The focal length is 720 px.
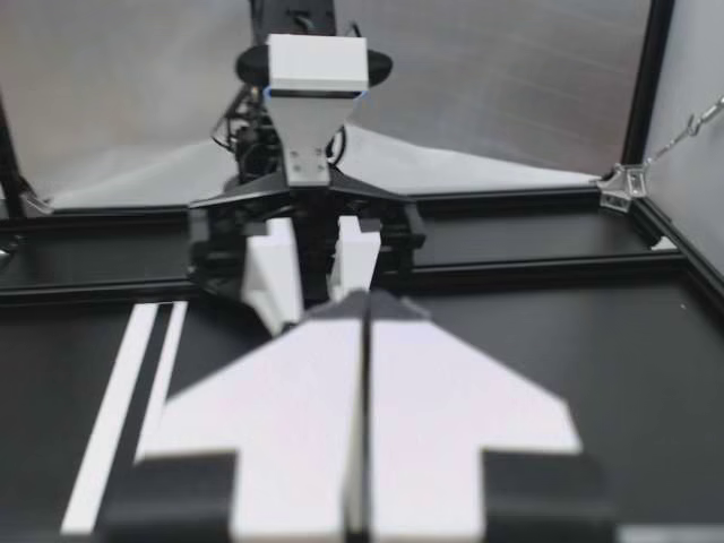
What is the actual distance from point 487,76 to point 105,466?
0.679 m

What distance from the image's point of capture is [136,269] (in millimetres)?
728

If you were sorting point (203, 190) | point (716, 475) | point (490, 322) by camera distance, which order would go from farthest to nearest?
point (203, 190) > point (490, 322) > point (716, 475)

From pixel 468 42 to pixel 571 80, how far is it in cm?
13.9

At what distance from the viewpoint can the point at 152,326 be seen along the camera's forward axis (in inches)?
25.24

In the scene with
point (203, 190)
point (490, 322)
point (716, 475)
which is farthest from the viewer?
point (203, 190)

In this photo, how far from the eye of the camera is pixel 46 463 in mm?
506

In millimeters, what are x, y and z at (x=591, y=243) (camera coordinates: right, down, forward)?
(248, -41, 769)

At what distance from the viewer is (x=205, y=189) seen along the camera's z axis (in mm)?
881

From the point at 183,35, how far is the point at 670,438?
683 mm

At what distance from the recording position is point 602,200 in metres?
0.849

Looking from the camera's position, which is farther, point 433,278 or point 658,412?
point 433,278

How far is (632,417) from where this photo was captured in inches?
21.47

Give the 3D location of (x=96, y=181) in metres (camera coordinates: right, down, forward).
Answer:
(-0.329, -0.126, 0.905)

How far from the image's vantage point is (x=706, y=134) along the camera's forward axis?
29.40 inches

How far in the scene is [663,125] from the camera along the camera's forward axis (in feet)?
2.795

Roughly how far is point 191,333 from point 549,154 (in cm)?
57.0

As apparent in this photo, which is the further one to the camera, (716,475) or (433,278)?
(433,278)

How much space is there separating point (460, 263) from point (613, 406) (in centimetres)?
21.3

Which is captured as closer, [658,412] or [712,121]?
[658,412]

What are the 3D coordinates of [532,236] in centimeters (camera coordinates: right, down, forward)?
(18.8, -4.9, 78.1)

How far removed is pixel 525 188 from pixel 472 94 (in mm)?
175

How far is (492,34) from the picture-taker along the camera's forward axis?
903mm
